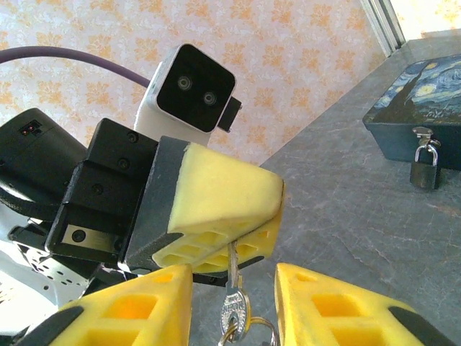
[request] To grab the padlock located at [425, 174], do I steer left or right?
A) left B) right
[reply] B
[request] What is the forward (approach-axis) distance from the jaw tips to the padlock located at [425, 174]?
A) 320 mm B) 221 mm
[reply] B
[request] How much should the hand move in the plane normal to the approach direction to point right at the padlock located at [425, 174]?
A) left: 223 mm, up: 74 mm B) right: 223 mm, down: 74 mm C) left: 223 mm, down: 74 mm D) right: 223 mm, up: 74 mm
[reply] B
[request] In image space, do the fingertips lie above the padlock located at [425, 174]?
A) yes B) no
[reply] B
